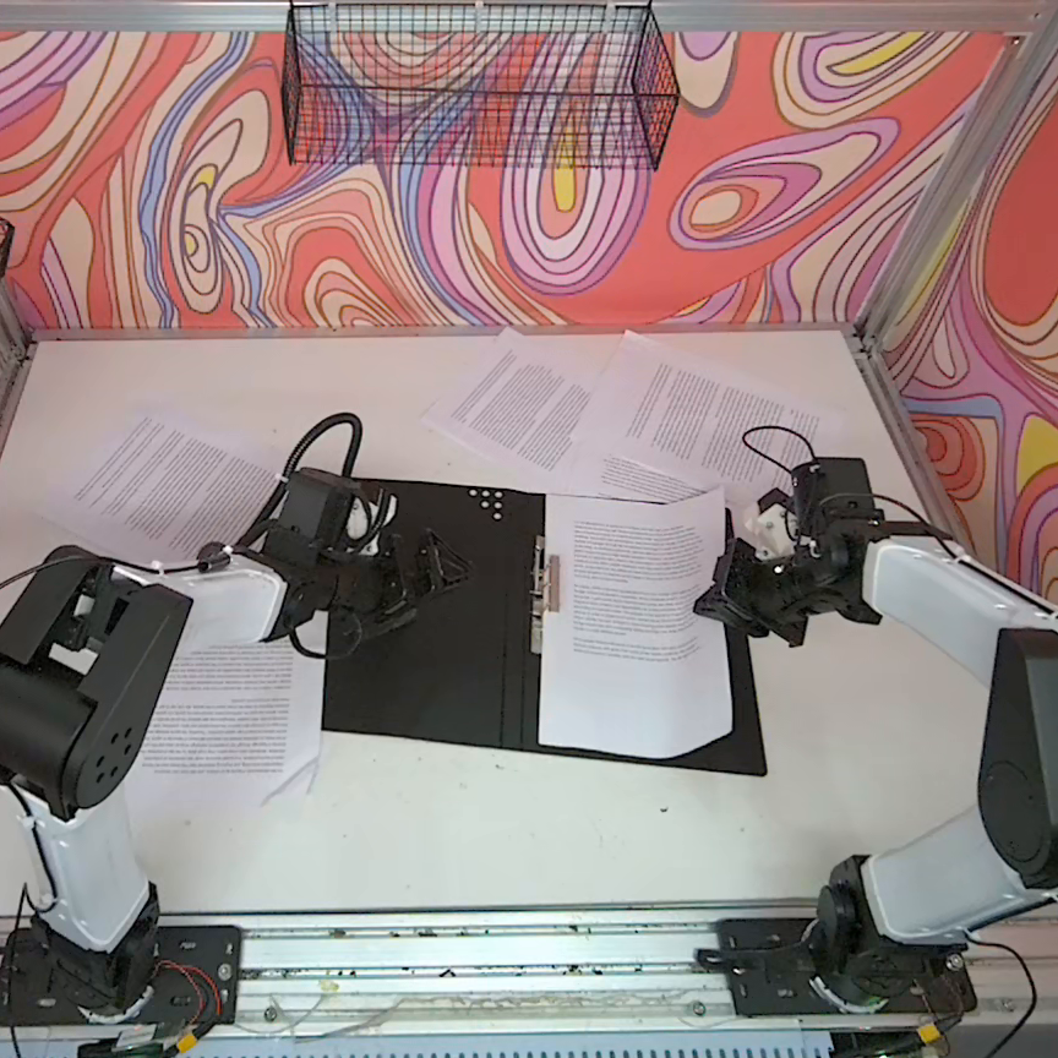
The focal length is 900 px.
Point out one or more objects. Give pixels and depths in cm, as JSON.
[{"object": "metal folder clip", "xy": [546, 584], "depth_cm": 97.8}]
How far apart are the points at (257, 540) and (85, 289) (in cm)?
59.7
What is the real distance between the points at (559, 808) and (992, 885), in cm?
38.7
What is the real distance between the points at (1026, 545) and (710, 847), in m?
0.49
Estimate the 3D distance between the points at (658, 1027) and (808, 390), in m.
0.78
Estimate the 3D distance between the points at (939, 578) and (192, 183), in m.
0.89
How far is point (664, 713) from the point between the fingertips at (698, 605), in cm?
11.8
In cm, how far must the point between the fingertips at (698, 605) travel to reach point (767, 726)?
13.1
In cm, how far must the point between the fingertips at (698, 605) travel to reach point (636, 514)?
13.9
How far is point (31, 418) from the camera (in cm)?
116.9
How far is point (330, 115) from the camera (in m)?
1.04
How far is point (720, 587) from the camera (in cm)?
83.2
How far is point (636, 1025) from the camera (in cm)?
72.9
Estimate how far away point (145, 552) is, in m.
1.02
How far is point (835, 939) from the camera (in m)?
0.68
